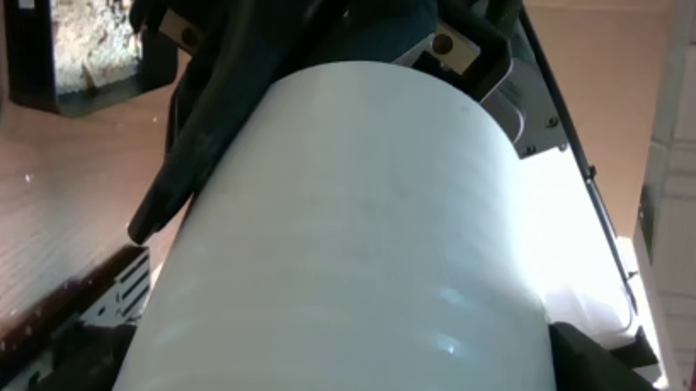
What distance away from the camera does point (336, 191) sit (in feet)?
0.27

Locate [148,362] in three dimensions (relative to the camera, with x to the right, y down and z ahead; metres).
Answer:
(-0.026, 0.022, 0.074)

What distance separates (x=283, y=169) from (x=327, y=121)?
0.037 feet

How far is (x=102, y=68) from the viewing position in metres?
0.53

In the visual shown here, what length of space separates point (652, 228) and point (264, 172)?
10.172 ft

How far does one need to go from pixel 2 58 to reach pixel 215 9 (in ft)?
1.00

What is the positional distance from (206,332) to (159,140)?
0.69m

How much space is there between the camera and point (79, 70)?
19.11 inches

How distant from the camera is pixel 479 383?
0.07m

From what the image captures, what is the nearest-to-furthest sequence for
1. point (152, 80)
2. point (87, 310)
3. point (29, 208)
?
1. point (29, 208)
2. point (87, 310)
3. point (152, 80)

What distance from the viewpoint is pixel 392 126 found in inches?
3.51

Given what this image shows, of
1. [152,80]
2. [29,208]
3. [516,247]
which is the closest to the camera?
[516,247]

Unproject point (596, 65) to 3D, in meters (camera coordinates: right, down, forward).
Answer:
(0.403, -0.212, 0.896)

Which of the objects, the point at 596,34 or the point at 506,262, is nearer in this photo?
the point at 506,262

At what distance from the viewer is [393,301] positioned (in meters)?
0.07

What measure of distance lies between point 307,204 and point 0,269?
1.391ft

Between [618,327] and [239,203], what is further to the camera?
[618,327]

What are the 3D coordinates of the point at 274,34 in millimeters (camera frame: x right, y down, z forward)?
(-15, -32, 109)

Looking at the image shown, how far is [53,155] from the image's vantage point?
46.8 cm

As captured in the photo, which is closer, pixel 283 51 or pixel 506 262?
pixel 506 262

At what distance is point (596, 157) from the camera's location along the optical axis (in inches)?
37.33

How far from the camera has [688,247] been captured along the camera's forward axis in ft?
8.87
